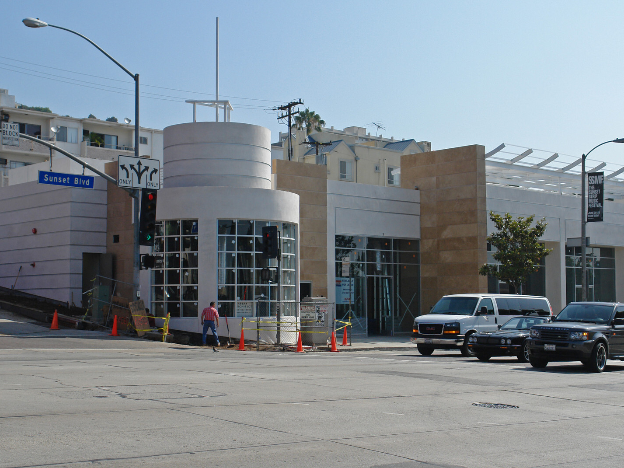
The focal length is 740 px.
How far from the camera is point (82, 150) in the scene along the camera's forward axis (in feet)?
213

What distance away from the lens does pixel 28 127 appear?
66.0 metres

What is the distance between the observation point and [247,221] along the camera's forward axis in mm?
28563

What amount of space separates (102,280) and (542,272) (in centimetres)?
2490

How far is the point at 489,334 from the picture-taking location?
73.0ft

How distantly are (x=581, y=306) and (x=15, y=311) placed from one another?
2288 centimetres

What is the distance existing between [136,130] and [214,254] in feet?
18.4

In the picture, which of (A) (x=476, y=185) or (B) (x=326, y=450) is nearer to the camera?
(B) (x=326, y=450)

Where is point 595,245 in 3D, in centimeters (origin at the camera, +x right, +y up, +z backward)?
(1768, -72, -4650)

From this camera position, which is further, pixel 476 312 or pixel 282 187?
pixel 282 187

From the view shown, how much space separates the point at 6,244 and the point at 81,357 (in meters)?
19.3

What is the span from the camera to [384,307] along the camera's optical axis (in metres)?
37.6

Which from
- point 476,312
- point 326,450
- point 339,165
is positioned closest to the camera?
point 326,450

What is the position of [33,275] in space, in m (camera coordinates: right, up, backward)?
(-12.92, -1.92, -34.52)

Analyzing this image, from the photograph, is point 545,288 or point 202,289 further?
point 545,288

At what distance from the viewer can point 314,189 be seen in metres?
33.8

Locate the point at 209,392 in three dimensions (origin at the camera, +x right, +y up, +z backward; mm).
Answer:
(-1755, -2700, -12742)

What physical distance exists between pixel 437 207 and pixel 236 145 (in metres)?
12.9

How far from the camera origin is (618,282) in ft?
160

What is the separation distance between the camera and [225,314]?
91.8 feet

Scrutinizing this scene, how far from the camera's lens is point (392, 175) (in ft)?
234

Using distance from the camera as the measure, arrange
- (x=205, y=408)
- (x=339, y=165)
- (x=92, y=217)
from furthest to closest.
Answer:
1. (x=339, y=165)
2. (x=92, y=217)
3. (x=205, y=408)

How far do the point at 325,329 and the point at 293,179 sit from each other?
789cm
